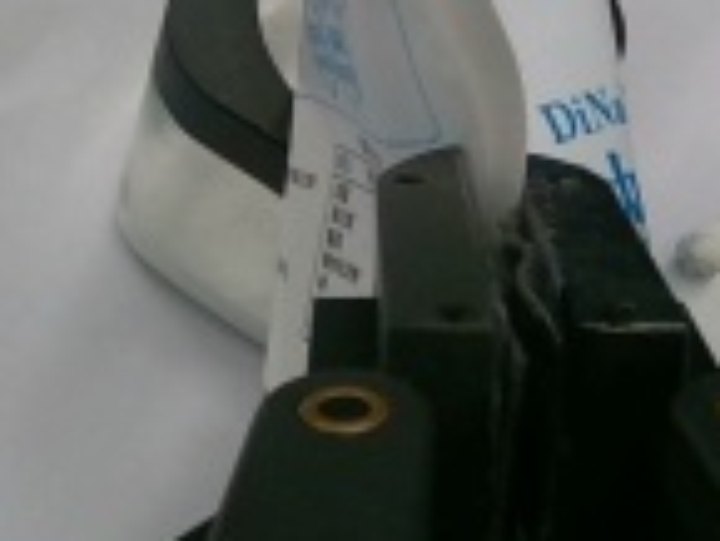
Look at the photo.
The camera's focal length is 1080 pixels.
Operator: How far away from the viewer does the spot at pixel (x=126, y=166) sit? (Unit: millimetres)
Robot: 232mm or so.
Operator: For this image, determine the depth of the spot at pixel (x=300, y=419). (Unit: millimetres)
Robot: Roughly 74mm.
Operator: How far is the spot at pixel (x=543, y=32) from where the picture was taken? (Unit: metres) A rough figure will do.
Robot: Approximately 0.12m.
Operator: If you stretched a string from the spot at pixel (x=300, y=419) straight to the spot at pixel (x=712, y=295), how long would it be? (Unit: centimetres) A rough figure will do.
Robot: Estimated: 7cm.
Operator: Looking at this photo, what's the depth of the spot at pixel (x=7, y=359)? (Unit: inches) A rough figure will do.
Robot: Close to 9in.
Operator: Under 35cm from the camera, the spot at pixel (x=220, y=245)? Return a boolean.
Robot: true
